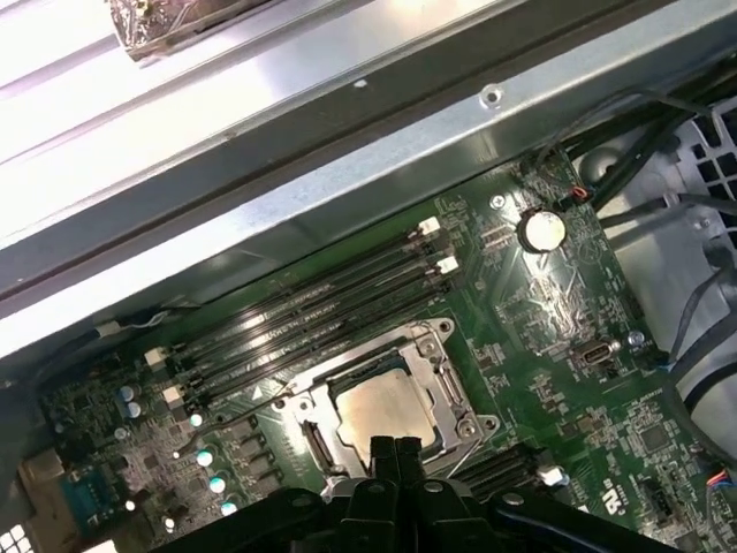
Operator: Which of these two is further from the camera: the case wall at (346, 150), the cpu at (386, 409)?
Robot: The cpu.
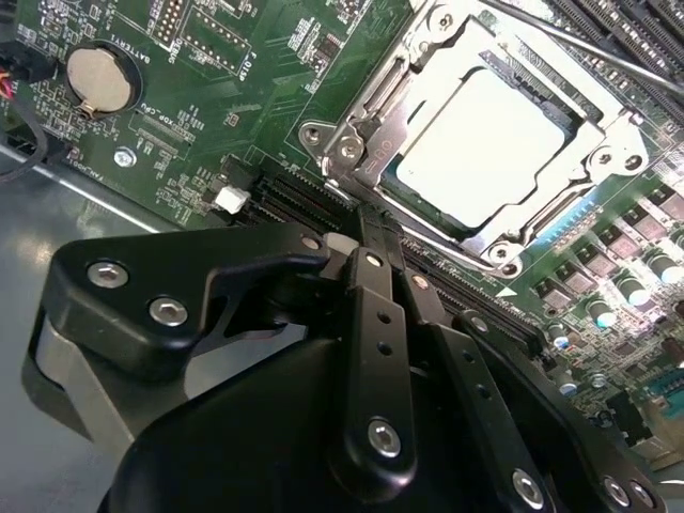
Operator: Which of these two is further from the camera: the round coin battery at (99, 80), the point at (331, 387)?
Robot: The round coin battery at (99, 80).
